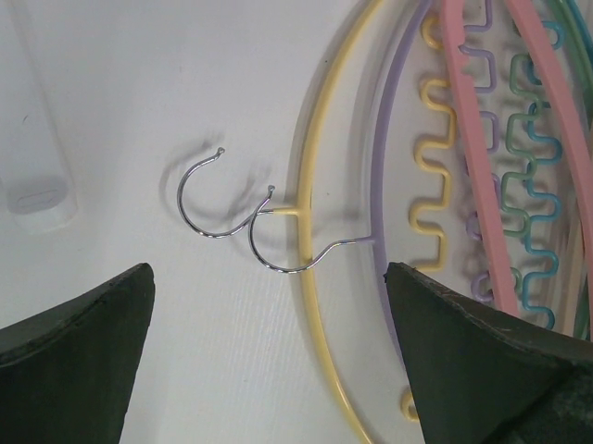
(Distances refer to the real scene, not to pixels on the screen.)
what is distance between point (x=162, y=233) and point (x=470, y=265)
237 mm.
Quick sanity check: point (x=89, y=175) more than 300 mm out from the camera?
No.
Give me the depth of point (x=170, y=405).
240 mm.
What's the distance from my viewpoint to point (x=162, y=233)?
238 mm.
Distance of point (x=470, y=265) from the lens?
323 mm.
